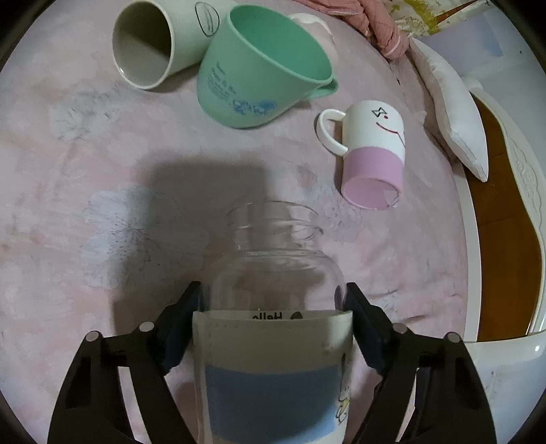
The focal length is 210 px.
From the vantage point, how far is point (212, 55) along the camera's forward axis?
3.89 inches

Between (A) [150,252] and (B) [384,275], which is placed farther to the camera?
(B) [384,275]

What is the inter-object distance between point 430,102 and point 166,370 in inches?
36.74

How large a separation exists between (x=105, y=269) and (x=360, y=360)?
21.9cm

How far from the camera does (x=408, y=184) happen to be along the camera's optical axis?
309mm

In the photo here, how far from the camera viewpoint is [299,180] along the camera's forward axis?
0.175 metres

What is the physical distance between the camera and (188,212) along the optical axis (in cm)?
12.2

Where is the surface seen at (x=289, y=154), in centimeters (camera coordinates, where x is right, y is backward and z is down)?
(1.5, -17.8, -6.6)

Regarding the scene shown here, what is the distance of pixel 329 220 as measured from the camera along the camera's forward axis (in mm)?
182

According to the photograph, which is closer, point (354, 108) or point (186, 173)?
point (186, 173)

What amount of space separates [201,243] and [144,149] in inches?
2.95

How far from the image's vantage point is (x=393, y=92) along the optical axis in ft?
1.468

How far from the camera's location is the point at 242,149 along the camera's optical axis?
0.508ft

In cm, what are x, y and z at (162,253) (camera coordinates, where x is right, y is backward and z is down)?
(-6.3, -10.8, 1.4)

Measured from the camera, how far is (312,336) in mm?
66

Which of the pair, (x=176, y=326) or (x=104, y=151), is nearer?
(x=176, y=326)

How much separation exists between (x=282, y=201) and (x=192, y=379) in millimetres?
141
